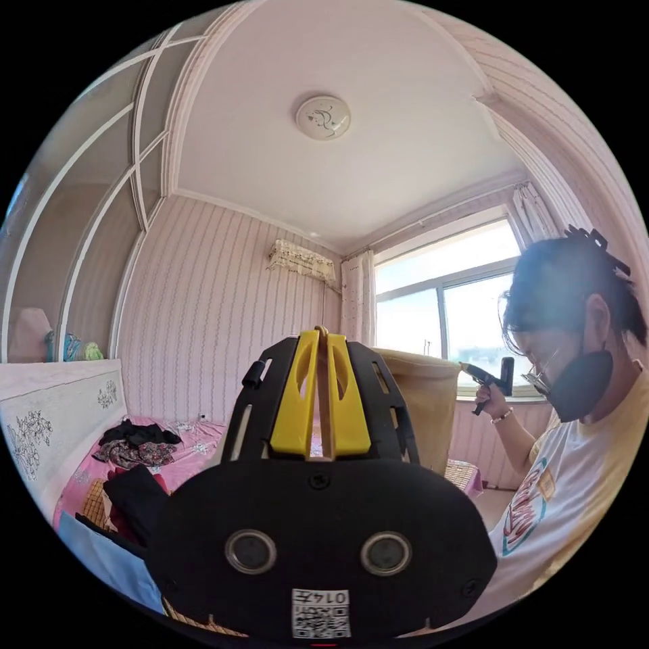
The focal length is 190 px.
Comparing the point at (320, 231) with the point at (391, 206), the nearer to the camera is the point at (391, 206).
Looking at the point at (186, 222) and the point at (292, 248), what sits nearer the lens is the point at (186, 222).
Measured point to point, the point at (320, 231) and the point at (421, 218) are 1.39 m apart.
The point at (441, 276) has a depth from the camera of 2.06 m.
Comparing the point at (322, 160) with the point at (421, 218), the object at greater depth is the point at (421, 218).
